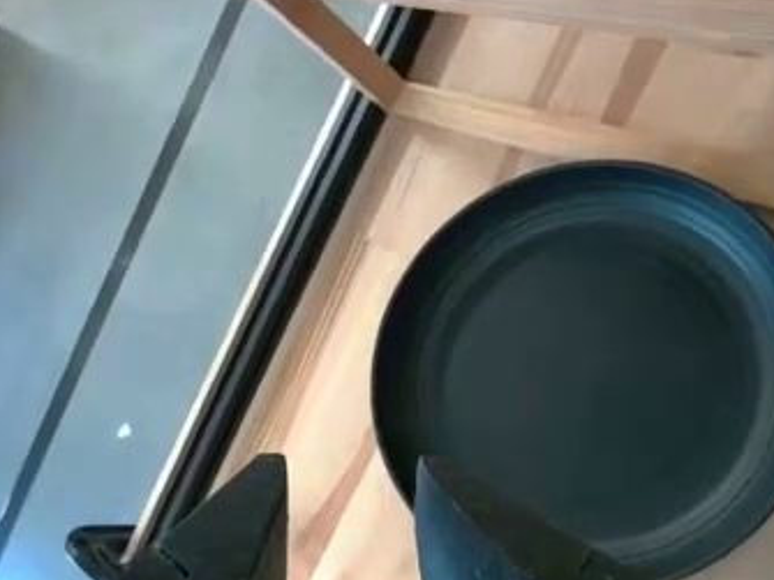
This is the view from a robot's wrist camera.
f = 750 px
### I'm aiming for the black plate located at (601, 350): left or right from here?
right

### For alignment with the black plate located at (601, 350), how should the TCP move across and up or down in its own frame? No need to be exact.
Move the gripper 0.13 m to the right and 0.06 m down.

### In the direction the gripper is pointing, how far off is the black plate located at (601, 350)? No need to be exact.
Estimated 0.23 m.

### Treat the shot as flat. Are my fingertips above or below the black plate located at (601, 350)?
In the shot, the fingertips are below the black plate located at (601, 350).

